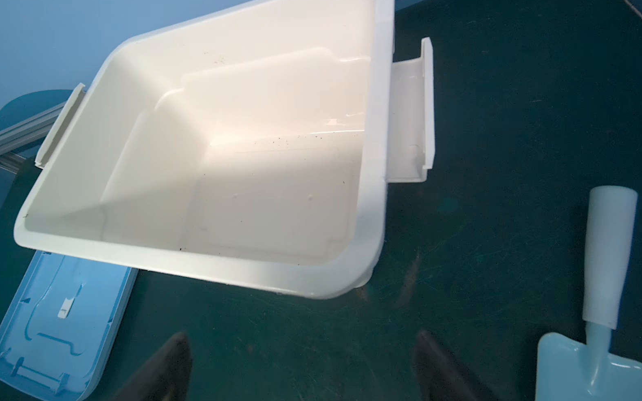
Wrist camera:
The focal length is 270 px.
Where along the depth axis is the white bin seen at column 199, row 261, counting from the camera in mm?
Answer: 157 mm or so.
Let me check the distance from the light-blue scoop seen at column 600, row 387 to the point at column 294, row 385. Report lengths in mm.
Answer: Around 237 mm.
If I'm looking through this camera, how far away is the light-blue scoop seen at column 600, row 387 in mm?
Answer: The light-blue scoop seen at column 600, row 387 sits about 222 mm away.
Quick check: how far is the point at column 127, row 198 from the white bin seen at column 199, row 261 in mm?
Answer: roughly 225 mm
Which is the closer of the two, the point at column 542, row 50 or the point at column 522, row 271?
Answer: The point at column 522, row 271 is nearer.
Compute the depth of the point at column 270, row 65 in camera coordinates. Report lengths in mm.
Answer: I'd estimate 293 mm.
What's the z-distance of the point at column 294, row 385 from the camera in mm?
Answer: That's 277 mm.
